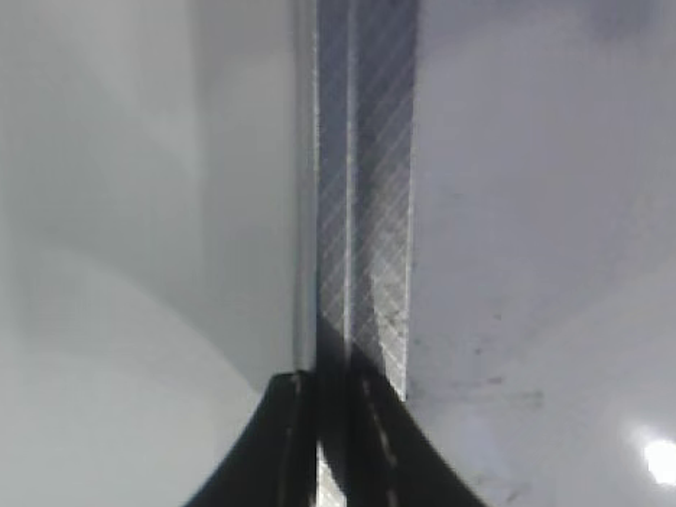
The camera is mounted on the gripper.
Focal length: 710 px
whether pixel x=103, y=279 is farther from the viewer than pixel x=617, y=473 No.
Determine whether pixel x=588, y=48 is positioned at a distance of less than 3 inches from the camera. No.
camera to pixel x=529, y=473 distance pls 5.9 inches.
